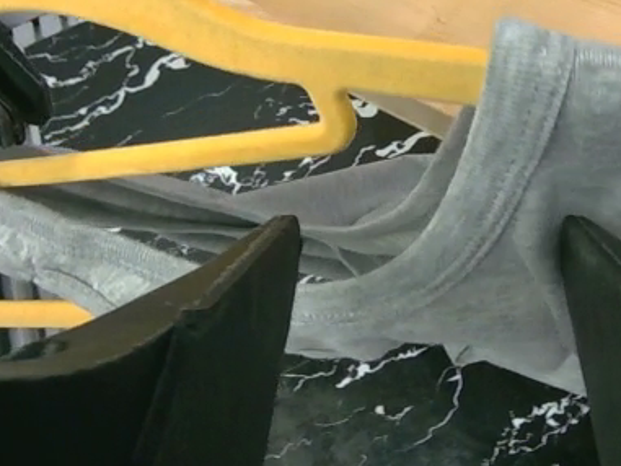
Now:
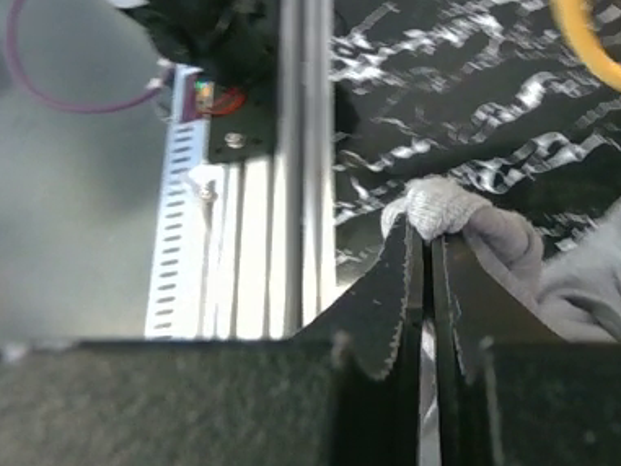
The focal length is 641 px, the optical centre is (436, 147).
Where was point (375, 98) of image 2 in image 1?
hidden
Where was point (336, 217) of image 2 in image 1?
hidden
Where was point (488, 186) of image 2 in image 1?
hidden
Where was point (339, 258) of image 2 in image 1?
hidden
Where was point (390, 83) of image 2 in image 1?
hidden
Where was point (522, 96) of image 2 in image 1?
hidden
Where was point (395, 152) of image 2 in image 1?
hidden
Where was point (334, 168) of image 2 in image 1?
hidden
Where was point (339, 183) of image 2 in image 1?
hidden
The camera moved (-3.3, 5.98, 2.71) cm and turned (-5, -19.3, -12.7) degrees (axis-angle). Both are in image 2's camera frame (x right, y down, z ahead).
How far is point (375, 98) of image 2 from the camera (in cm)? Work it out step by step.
Match in image 1: hidden, so can't triangulate
Depth by eye ≈ 55.7 cm
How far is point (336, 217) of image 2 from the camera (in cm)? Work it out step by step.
Match in image 1: hidden, so can't triangulate
Depth by eye ≈ 51.9 cm
